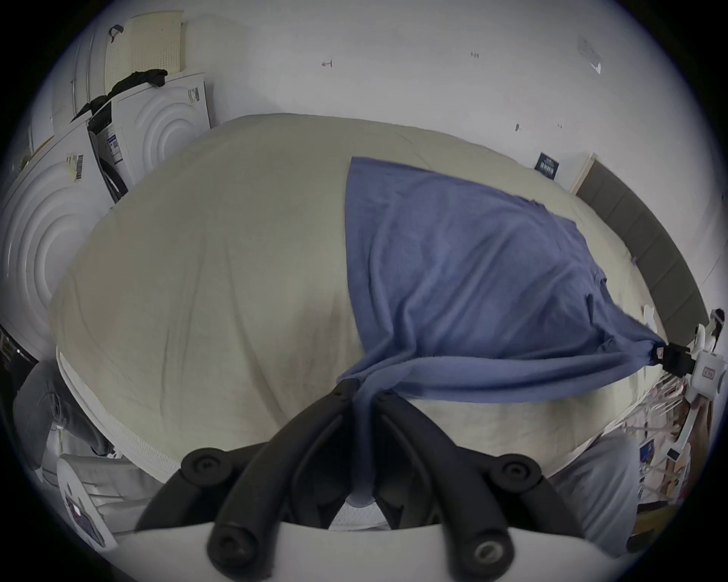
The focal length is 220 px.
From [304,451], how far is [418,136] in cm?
85.5

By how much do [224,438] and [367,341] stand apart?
0.502ft

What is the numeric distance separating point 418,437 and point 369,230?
0.800 ft

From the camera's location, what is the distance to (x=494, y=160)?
638 mm

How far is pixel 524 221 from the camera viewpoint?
344 mm

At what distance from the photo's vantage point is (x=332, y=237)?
0.26 metres

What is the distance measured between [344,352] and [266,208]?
0.24 meters

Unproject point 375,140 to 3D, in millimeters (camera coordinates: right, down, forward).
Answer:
(32, -433, 514)

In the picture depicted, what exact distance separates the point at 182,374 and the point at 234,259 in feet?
0.46

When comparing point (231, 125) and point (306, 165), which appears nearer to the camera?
point (306, 165)

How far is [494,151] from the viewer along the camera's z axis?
771 millimetres

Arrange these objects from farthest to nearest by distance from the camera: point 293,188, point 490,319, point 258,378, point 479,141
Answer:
point 479,141
point 293,188
point 490,319
point 258,378

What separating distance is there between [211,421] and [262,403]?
0.174 feet

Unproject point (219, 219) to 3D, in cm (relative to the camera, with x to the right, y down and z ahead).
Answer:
(-21.3, -10.7, 25.9)

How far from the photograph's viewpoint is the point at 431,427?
0.217 ft

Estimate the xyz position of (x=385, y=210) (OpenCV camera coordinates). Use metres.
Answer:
(0.031, -0.118, 0.296)

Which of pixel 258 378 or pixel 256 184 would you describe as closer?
pixel 258 378

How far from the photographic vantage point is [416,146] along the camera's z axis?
52.5 centimetres

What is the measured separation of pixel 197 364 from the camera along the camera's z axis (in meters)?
0.15

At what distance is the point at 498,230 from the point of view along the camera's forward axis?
0.31 m

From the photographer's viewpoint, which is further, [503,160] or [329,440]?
[503,160]

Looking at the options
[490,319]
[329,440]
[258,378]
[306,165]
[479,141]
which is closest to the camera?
[329,440]

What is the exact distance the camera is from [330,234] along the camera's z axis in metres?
0.26
